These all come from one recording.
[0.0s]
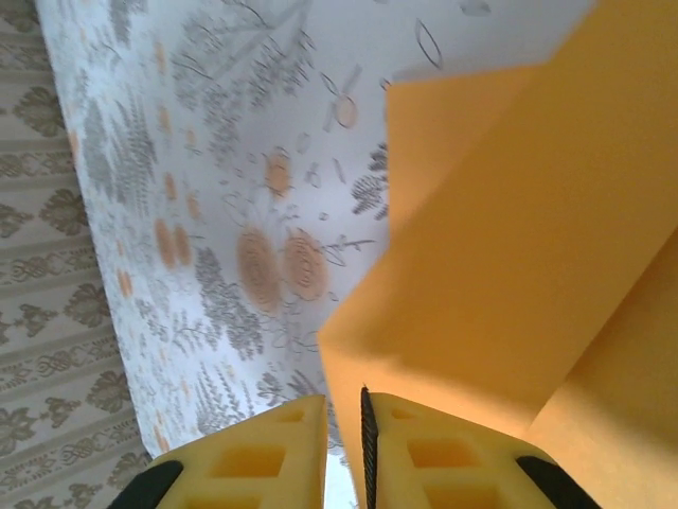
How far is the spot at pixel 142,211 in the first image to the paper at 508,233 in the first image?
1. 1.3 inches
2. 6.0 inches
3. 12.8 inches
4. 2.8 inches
3. 12.8 inches
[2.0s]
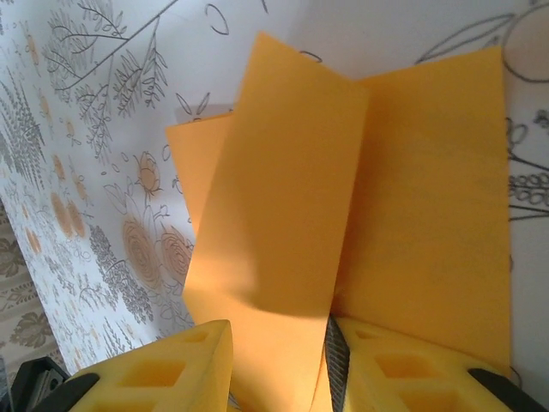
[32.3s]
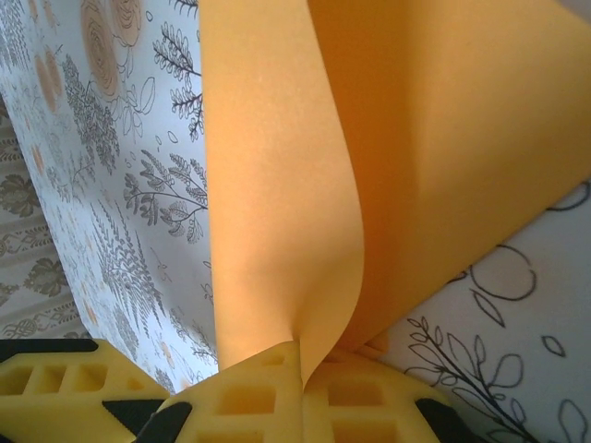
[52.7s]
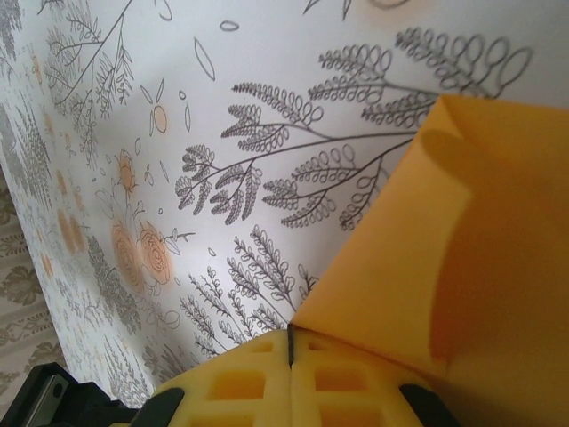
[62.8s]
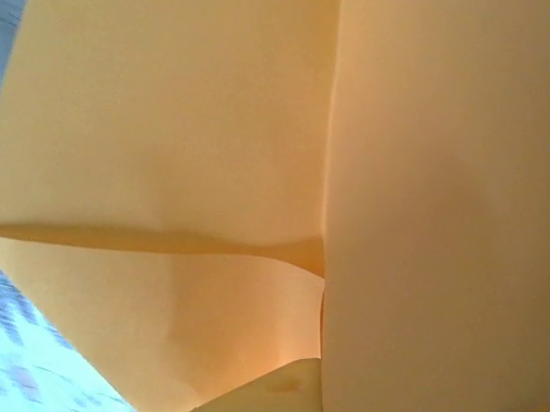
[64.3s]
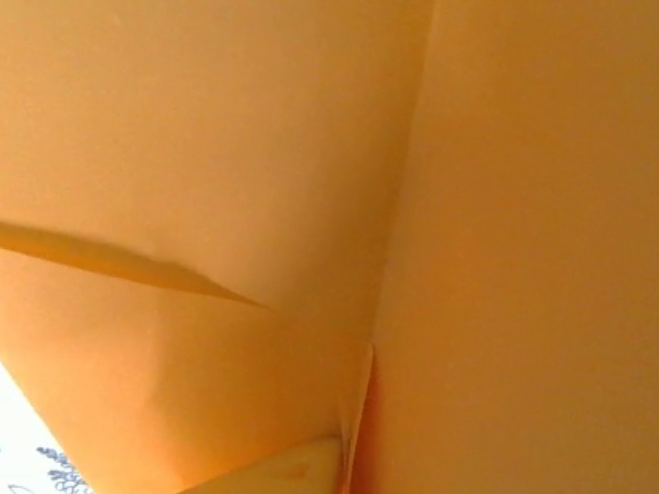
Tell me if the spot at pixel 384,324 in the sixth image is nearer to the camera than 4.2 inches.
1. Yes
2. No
1. Yes
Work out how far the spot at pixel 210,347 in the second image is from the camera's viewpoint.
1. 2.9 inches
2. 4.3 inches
1. 2.9 inches
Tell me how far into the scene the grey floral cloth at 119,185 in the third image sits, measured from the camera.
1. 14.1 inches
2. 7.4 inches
2. 7.4 inches
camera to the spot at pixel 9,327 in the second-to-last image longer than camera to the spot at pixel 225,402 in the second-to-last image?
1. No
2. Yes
2. Yes
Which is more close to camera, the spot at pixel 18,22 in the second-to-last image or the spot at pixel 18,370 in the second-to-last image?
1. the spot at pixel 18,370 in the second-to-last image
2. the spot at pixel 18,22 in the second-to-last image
2. the spot at pixel 18,22 in the second-to-last image
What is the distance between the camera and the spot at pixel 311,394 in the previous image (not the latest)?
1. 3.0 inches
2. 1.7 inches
1. 3.0 inches
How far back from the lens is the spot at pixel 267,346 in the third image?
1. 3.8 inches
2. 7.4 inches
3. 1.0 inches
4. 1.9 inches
1. 3.8 inches
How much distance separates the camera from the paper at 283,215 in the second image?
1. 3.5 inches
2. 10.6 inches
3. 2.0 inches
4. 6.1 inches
1. 3.5 inches
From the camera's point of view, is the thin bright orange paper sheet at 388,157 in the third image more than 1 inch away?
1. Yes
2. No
1. Yes
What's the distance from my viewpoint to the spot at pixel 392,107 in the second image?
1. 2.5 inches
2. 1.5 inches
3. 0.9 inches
1. 2.5 inches
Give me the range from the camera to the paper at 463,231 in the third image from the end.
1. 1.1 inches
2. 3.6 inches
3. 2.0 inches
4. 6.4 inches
3. 2.0 inches
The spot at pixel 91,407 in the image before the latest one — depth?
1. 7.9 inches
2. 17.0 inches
1. 7.9 inches
